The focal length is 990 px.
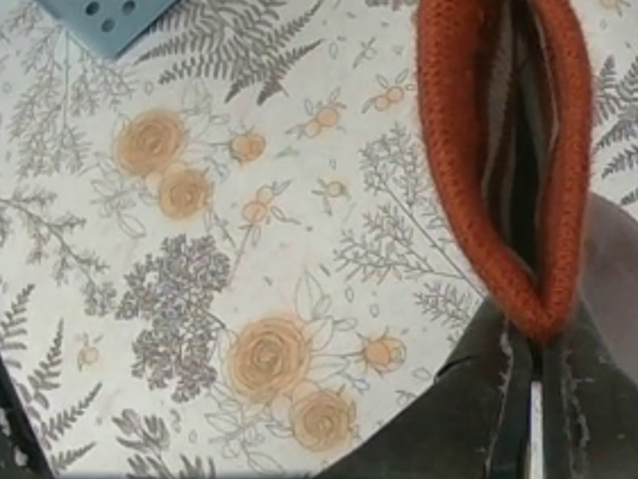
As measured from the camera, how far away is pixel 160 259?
0.52 metres

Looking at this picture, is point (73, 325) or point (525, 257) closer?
point (525, 257)

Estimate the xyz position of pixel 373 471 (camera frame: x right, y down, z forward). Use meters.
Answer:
(0.005, 0.019, 0.082)

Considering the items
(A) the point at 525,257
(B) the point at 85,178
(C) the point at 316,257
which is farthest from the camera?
(B) the point at 85,178

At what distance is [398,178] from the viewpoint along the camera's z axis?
1.598 ft

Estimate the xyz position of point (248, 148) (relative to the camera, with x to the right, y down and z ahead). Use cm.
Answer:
(-3.4, -4.7, 52.7)

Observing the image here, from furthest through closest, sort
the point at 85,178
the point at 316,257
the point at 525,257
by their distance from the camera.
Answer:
1. the point at 85,178
2. the point at 316,257
3. the point at 525,257

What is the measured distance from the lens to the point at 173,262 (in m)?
0.52

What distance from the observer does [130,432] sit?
0.48 meters

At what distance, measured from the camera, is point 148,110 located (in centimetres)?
56.1

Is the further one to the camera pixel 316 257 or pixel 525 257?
pixel 316 257

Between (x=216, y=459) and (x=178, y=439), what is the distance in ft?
0.07

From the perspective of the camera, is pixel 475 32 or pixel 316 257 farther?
pixel 316 257

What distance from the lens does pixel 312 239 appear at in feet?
1.61

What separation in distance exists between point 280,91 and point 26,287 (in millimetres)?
160

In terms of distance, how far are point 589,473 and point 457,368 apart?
3.1 centimetres

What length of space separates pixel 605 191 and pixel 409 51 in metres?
0.14

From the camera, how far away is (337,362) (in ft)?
1.51

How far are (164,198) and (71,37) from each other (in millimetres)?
133

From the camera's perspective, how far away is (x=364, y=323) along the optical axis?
1.516 feet

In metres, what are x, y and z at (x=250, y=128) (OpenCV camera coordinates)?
(-0.033, -0.059, 0.532)

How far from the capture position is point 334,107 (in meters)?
0.52

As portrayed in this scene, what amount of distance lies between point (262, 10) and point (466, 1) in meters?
0.45
